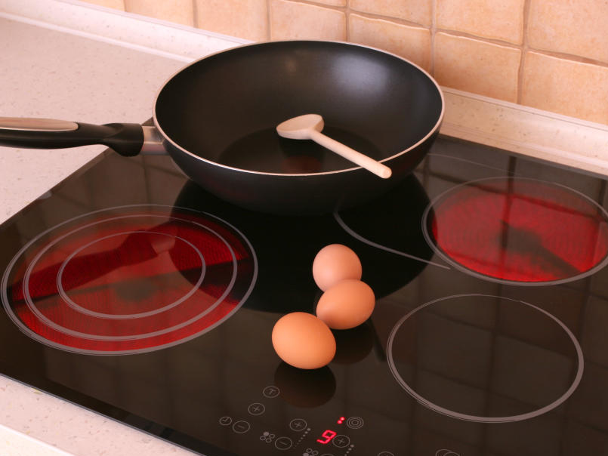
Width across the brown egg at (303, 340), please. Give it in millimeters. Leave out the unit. 43
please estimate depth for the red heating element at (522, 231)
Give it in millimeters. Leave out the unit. 1104
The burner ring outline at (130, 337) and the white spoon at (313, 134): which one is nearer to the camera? burner ring outline
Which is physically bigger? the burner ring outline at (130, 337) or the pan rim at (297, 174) pan rim
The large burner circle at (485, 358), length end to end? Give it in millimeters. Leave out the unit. 162
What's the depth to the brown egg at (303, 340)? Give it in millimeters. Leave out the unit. 933
